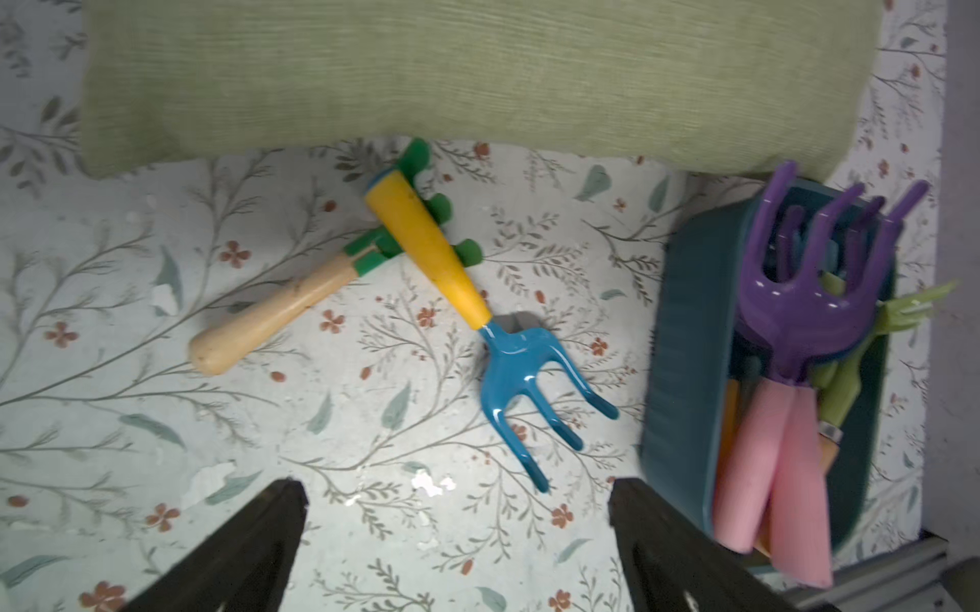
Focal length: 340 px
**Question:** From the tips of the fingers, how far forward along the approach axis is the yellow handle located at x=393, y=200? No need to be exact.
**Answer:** 13 cm

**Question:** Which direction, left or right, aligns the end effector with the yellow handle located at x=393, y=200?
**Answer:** Left

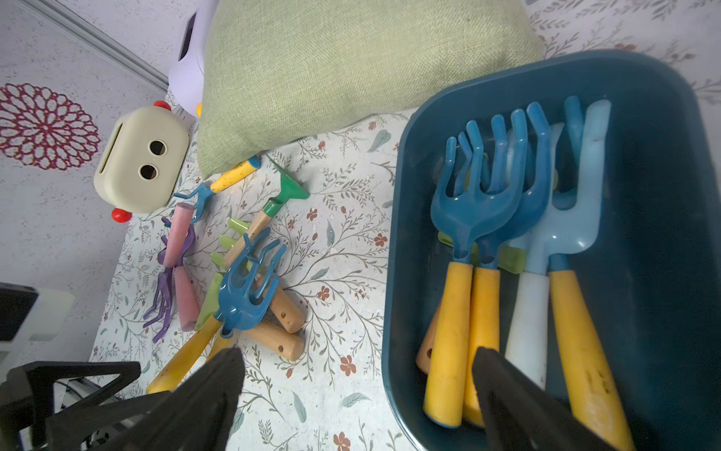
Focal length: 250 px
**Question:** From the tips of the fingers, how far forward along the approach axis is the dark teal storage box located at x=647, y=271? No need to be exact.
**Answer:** 7 cm

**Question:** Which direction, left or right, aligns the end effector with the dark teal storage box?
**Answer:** Right

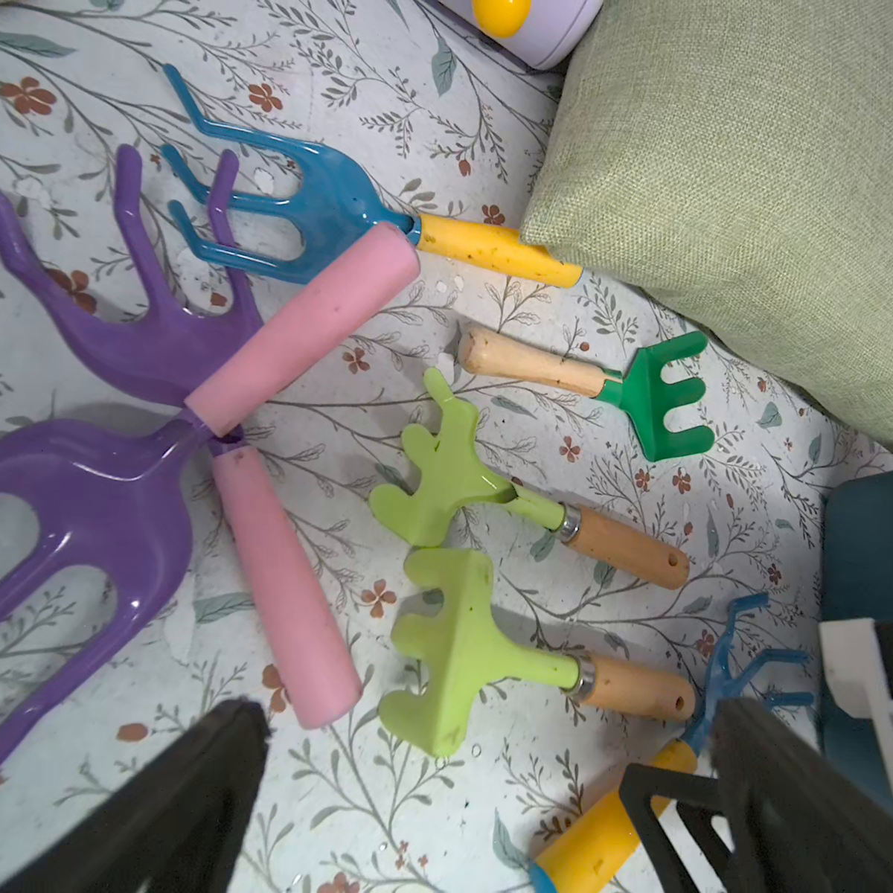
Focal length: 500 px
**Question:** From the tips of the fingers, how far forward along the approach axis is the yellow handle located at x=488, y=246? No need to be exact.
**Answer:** 22 cm

